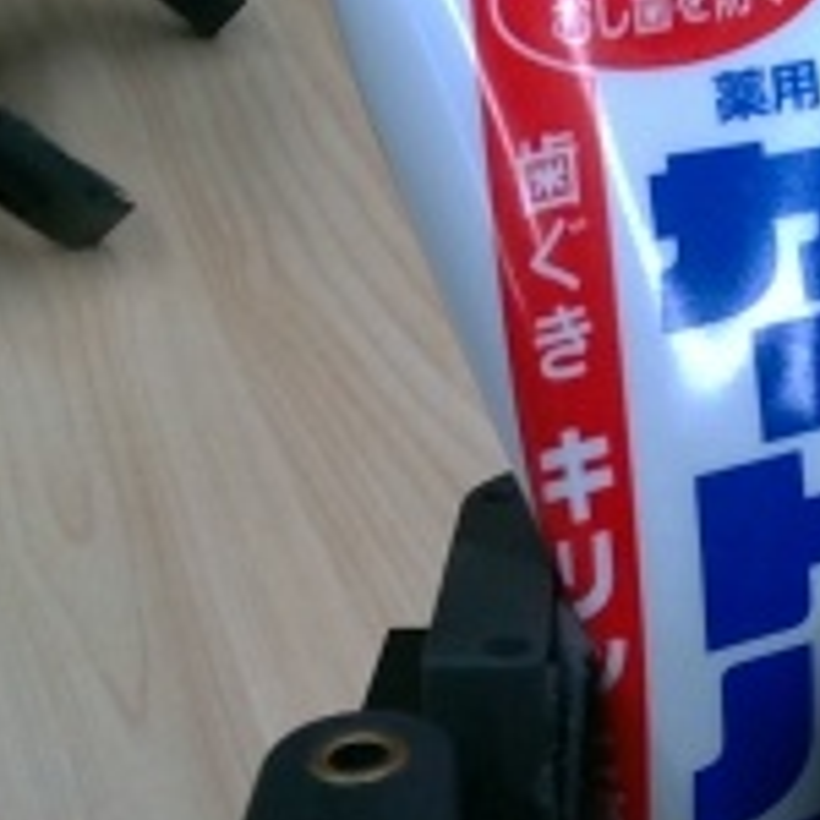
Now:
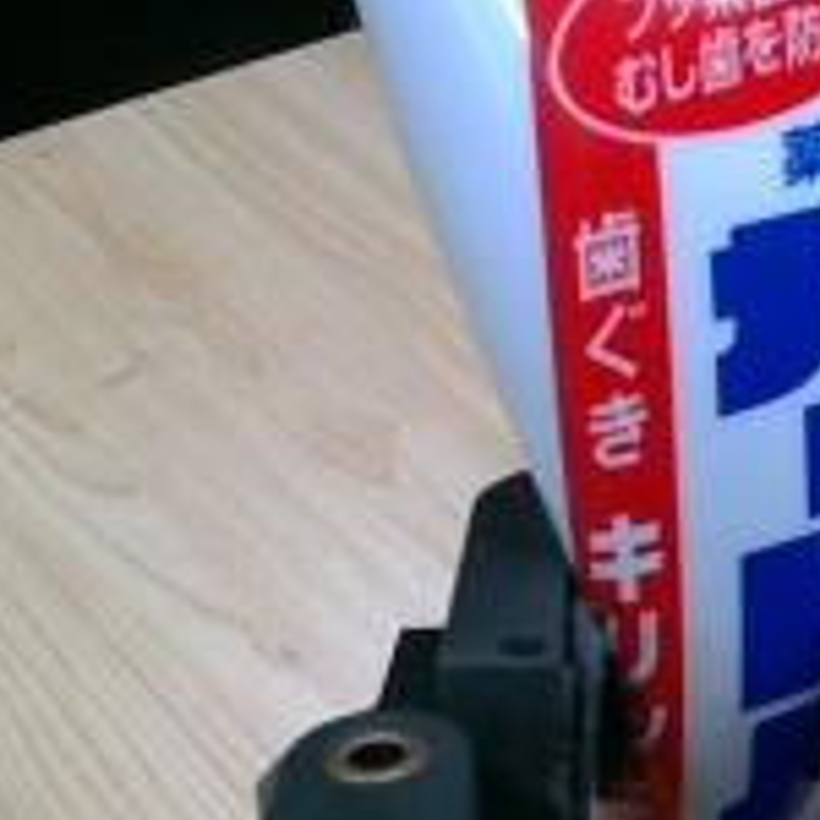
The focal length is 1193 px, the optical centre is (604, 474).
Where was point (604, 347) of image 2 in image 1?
moved
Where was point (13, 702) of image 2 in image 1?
hidden
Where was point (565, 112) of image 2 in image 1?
moved
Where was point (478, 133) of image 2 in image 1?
moved
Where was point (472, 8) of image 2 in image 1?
moved
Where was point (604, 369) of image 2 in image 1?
moved
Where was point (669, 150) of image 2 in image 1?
moved
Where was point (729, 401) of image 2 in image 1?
moved
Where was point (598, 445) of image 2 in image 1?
moved
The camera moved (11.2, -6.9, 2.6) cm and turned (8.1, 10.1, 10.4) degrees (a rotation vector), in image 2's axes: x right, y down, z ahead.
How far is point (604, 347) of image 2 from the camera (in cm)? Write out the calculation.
Same point in image 1: it moved, so can't triangulate
Depth ≈ 7.4 cm
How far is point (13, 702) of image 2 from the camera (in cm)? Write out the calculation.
Same point in image 1: hidden, so can't triangulate
Depth ≈ 30.3 cm
